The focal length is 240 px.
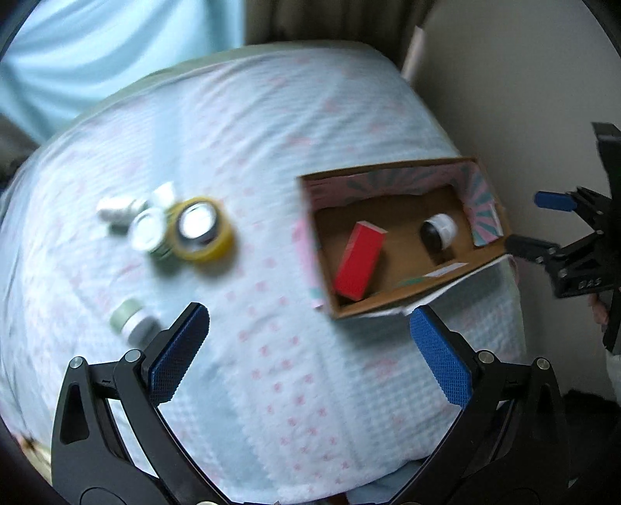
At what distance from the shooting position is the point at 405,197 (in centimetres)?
39.1

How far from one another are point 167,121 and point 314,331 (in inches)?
20.30

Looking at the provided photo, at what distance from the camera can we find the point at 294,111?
0.43 meters

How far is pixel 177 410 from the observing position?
262 millimetres

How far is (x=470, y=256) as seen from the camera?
0.33m

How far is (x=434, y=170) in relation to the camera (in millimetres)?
323

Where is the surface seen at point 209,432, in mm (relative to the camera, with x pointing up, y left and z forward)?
(-304, 159, 256)

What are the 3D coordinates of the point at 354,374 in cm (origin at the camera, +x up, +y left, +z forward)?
(-20.0, -6.4, 30.6)

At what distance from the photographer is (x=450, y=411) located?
0.28m

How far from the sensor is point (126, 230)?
1.119 ft

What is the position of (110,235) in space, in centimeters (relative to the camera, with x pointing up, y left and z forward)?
(0.6, 37.9, 33.4)

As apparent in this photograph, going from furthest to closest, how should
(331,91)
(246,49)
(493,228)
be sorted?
(246,49) > (331,91) > (493,228)

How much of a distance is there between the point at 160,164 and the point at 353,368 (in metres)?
0.49

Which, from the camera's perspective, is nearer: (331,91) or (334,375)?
(334,375)

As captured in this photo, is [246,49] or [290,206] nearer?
[290,206]

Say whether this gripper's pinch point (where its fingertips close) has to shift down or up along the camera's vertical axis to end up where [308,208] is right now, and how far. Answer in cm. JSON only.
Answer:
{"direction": "up", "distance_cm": 6.9}

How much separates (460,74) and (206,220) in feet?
2.52

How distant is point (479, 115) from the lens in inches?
19.20

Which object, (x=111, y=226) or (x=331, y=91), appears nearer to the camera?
(x=111, y=226)

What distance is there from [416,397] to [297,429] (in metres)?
0.19

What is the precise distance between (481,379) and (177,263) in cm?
39.2

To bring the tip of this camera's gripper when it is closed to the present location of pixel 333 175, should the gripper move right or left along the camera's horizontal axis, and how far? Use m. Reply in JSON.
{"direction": "right", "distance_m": 0.029}

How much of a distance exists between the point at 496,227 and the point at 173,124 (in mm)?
651

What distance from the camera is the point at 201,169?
386 mm

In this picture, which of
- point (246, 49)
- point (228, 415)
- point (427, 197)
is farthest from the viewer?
point (246, 49)

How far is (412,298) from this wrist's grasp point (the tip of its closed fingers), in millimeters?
183

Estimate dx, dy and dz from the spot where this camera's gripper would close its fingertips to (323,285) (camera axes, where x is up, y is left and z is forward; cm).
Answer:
(-1.6, -1.5, 12.5)
